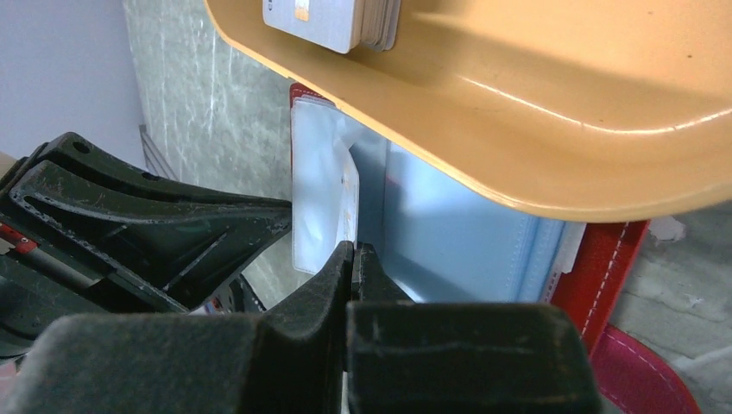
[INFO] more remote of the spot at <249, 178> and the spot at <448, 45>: the spot at <249, 178>
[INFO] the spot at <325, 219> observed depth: 19 cm
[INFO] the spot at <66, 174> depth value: 17 cm
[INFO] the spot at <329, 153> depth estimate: 17 cm
